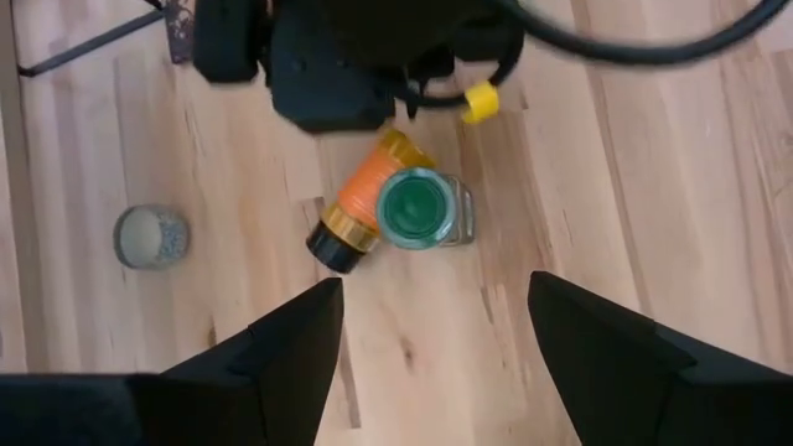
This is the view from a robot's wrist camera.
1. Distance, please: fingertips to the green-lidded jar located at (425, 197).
4.3 inches
